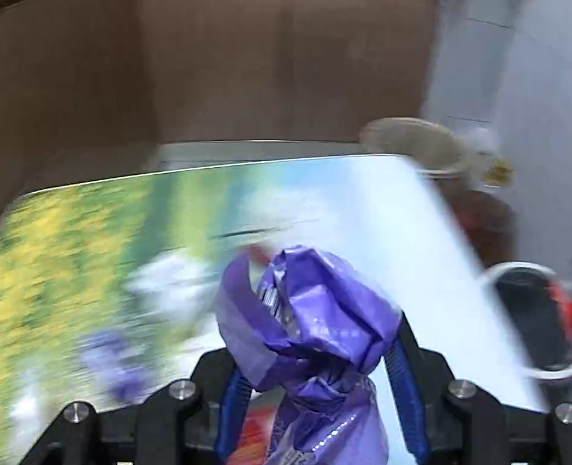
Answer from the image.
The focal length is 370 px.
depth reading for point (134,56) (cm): 94.0
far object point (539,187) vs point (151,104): point (151,104)
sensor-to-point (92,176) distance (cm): 80.4
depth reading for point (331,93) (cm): 109.6
